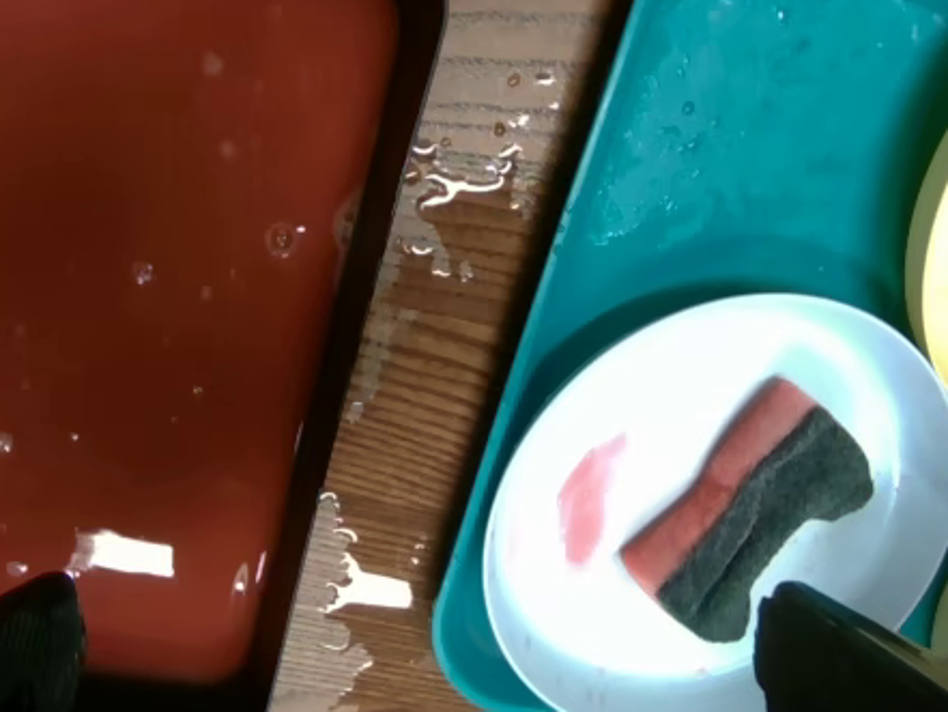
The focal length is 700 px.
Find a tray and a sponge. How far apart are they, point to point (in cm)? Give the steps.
Tray: pixel (790, 82), depth ≈ 22.6 cm
Sponge: pixel (785, 478), depth ≈ 24.3 cm
Difference across the image ≈ 13.2 cm
Depth difference = 24.3 - 22.6 = 1.7 cm
Total distance = sqrt(difference across the image^2 + depth difference^2) = sqrt(13.2^2 + 1.7^2) = 13.3 cm
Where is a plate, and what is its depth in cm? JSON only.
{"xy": [650, 685], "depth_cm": 29.5}
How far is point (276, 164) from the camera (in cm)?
21.1
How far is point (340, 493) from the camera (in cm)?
25.3
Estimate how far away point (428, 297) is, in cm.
23.5
